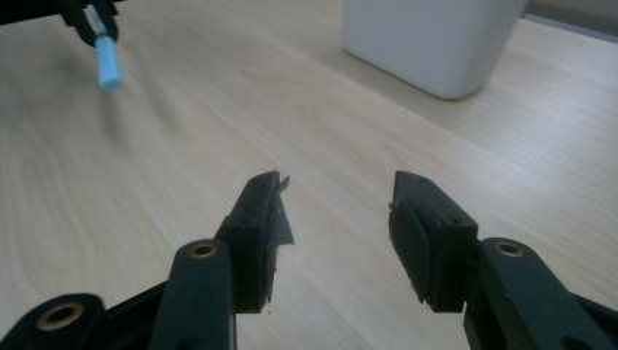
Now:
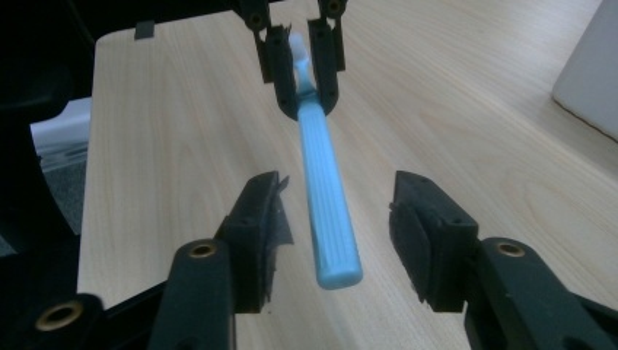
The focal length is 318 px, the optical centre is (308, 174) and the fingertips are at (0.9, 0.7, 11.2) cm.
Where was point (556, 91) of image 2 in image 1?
[344, 42]
